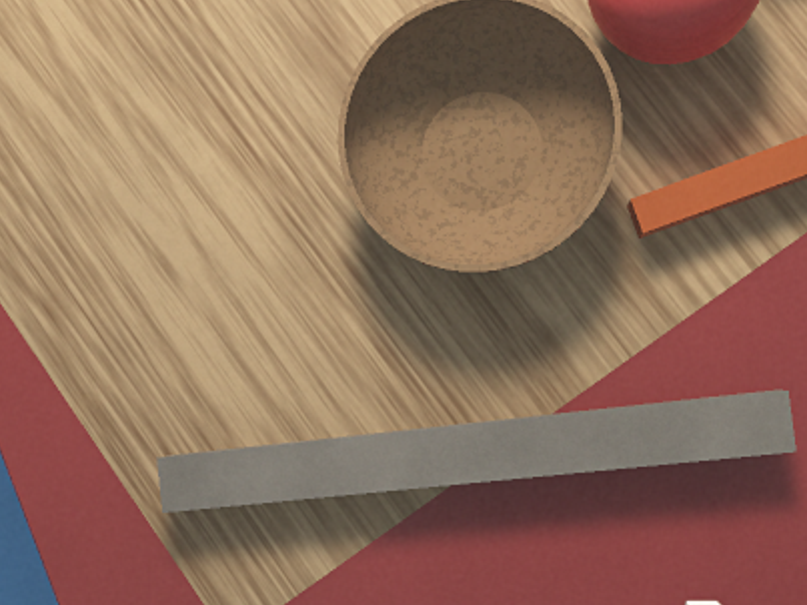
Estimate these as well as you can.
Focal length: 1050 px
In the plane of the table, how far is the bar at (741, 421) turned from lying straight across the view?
7°.
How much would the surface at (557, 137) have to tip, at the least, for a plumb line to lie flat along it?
60°.
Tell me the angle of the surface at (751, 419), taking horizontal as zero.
0°.
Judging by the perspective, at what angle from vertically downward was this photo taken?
8°.
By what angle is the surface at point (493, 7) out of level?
80°.
